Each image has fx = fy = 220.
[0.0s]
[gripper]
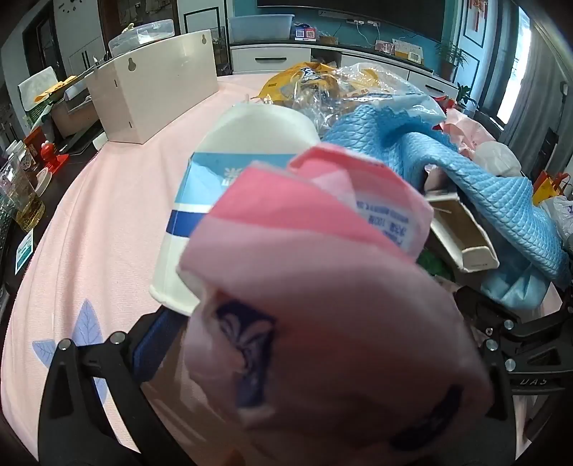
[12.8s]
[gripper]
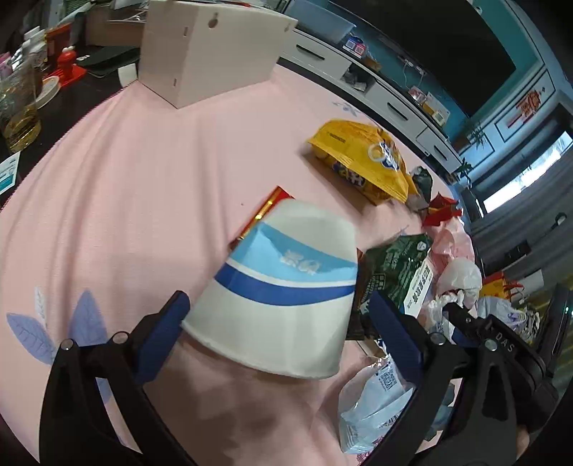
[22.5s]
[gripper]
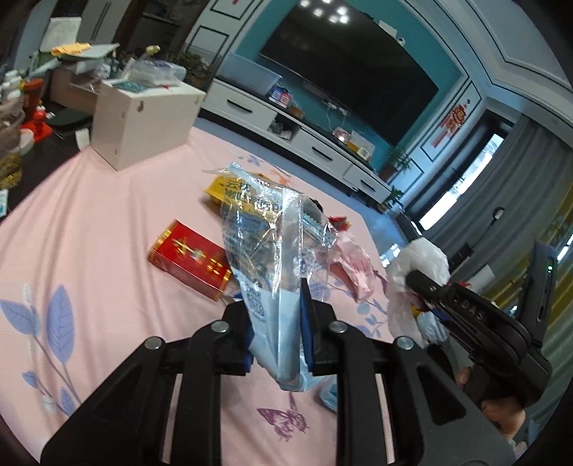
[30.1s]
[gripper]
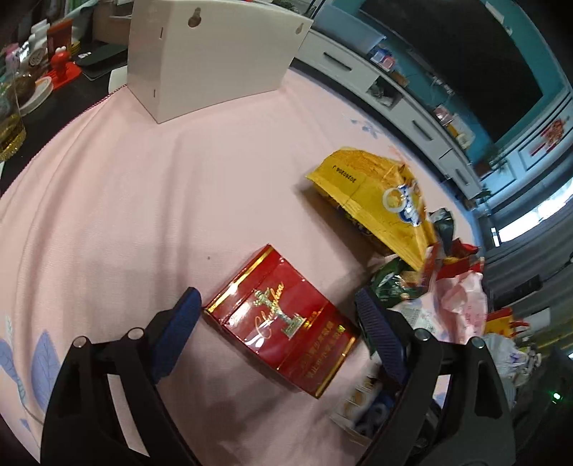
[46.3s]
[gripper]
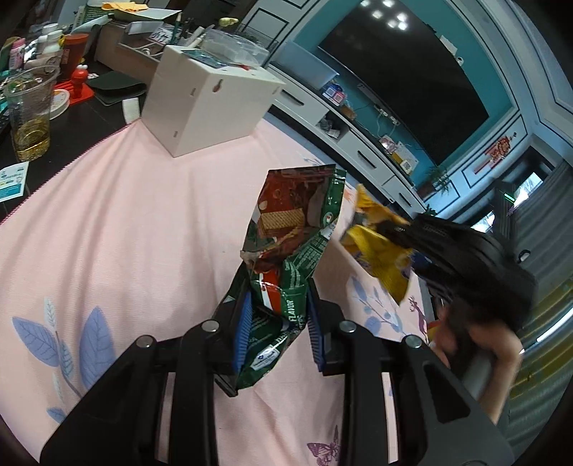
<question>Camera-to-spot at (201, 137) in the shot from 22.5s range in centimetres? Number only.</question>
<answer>46.9</answer>
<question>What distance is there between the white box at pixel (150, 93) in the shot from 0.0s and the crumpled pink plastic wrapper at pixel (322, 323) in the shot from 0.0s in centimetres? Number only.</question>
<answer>30.4</answer>
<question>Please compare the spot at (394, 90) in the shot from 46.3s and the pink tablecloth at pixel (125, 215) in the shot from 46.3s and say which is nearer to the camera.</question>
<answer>pink tablecloth at pixel (125, 215) in the shot from 46.3s</answer>
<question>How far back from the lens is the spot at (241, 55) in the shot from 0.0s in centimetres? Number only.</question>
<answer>132.2</answer>
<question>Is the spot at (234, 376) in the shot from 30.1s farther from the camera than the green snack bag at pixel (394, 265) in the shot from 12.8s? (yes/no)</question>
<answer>no</answer>
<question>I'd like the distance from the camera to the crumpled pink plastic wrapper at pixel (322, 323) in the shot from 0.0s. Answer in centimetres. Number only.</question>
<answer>4.7</answer>
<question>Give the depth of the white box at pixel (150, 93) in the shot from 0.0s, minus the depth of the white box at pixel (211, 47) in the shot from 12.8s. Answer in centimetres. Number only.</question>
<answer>4.8</answer>
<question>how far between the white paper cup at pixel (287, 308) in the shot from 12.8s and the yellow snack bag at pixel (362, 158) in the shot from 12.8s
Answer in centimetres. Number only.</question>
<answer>17.3</answer>
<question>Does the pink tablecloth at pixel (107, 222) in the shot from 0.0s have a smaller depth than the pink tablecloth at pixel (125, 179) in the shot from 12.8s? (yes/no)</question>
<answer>no</answer>
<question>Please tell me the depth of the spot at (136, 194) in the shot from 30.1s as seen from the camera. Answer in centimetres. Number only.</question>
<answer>13.0</answer>
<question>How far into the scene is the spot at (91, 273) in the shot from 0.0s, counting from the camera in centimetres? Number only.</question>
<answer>13.2</answer>
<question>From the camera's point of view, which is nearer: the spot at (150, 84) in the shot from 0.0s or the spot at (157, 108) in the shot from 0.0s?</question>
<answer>spot at (150, 84) in the shot from 0.0s</answer>
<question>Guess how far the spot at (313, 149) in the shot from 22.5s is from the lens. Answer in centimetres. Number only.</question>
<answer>190.5</answer>
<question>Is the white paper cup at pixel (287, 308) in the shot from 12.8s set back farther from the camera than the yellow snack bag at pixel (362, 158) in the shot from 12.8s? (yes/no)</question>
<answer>no</answer>
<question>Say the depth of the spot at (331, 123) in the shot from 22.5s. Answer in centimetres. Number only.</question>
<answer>197.4</answer>
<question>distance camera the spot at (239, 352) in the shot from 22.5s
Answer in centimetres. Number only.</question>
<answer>6.7</answer>
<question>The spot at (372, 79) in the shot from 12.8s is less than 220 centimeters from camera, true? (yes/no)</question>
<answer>yes</answer>
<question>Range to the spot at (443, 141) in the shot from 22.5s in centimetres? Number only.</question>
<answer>202.2</answer>
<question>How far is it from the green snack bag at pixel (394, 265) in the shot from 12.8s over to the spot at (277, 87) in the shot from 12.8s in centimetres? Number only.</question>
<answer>31.1</answer>
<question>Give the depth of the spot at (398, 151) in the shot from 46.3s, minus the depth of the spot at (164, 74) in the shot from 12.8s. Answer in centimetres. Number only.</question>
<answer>173.7</answer>
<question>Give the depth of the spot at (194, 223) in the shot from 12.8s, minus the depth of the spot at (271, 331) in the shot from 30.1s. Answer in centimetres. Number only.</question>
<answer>4.1</answer>
